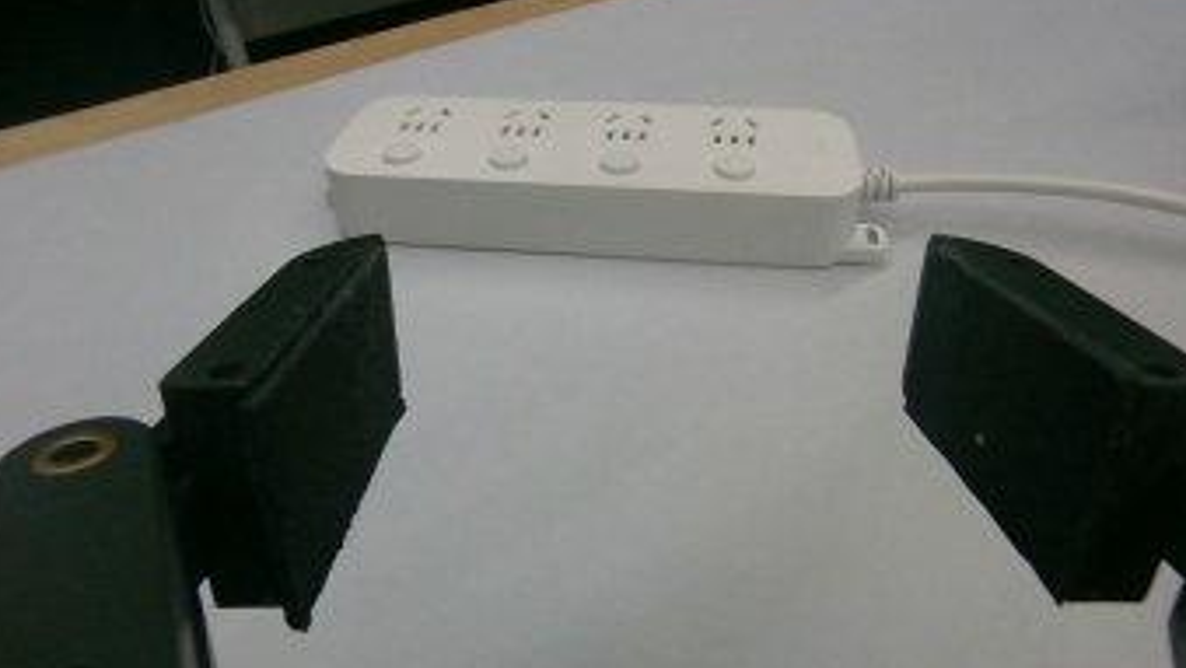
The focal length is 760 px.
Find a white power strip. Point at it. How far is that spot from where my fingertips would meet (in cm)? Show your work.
Where the fingertips would meet: pixel (635, 285), depth ≈ 10.8 cm
White power strip: pixel (666, 183), depth ≈ 27.5 cm
Ahead = object depth − fingertip depth = 27.5 − 10.8 = 16.7 cm
Right of the fingertips ≈ 1.8 cm
Down from the fingertips ≈ -4.4 cm
Distance = √(ahead² + right² + down²) = √(16.7² + 1.8² + (-4.4)²) = 17.4 cm
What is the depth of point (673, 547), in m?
0.198
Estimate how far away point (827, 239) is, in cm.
27.8
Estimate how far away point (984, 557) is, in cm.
19.2
